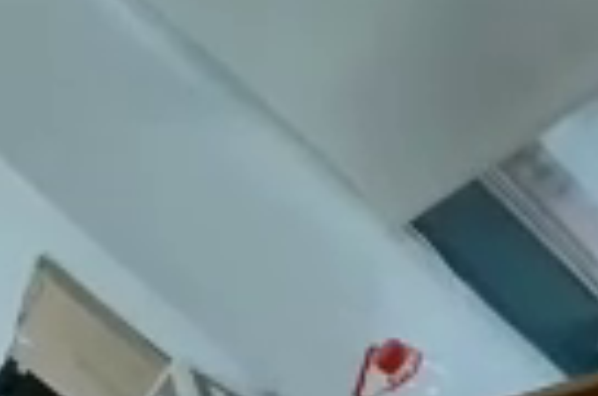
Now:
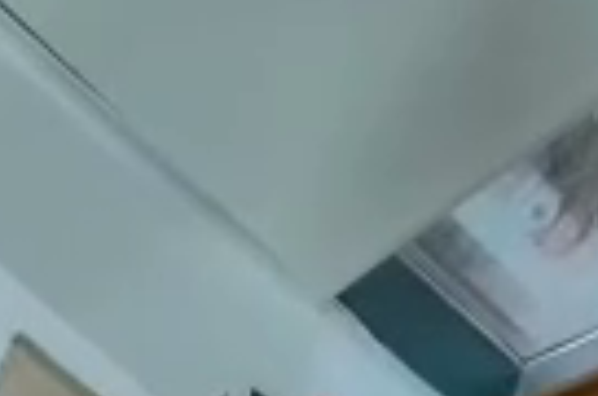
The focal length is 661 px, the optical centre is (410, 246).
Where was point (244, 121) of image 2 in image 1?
[311, 9]
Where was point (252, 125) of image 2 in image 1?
[322, 14]
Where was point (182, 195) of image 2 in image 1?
[235, 103]
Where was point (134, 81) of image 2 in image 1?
out of view
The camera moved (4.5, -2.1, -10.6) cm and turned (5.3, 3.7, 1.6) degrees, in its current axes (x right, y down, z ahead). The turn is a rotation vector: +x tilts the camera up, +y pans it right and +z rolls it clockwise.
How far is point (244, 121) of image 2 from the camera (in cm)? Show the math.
Match in image 1: (311, 9)
Lens distortion: too large to triangulate
Estimated depth: about 66.9 cm
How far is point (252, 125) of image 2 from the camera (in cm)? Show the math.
Match in image 1: (322, 14)
Lens distortion: too large to triangulate
Estimated depth: about 66.9 cm
